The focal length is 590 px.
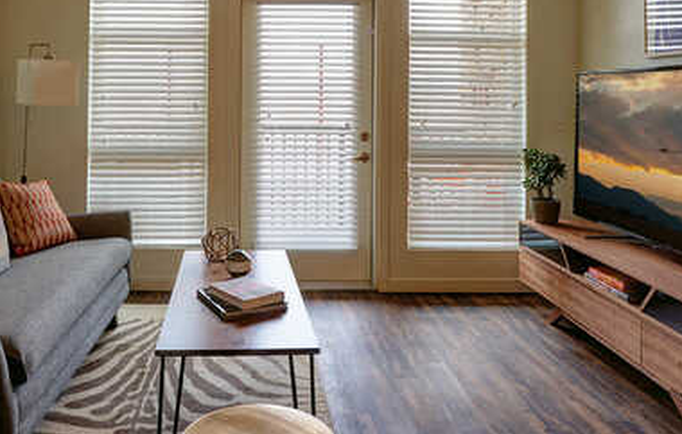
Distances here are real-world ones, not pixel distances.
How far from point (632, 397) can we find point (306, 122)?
2380mm

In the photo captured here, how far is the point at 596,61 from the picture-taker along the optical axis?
404cm

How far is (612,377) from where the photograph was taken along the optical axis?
9.95 ft

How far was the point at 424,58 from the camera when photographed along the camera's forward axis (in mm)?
4083

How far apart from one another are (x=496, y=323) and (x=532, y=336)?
22 cm

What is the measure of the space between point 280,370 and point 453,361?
868 millimetres

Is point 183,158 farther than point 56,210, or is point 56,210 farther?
point 183,158

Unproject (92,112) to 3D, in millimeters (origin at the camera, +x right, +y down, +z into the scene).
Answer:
(-1699, -715, 3776)

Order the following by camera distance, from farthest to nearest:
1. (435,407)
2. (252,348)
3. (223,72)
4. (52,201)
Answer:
(223,72) > (52,201) > (435,407) > (252,348)

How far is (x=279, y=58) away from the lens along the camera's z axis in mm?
3974

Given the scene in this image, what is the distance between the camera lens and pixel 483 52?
415 centimetres

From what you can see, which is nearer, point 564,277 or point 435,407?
point 435,407

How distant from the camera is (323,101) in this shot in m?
4.05

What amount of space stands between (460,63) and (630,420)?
2.41 meters

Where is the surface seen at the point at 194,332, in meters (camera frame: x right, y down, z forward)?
(-0.49, 0.38, 1.93)

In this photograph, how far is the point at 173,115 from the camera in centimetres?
387

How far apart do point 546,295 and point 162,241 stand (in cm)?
243

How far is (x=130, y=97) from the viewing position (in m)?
3.80

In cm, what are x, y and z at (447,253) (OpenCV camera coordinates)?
(71, 24, 426)

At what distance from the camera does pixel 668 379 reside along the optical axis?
8.57 ft

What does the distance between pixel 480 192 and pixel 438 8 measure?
1.31 m

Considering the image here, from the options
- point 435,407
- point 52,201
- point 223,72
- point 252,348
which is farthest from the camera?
point 223,72

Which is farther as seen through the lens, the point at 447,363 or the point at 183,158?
the point at 183,158
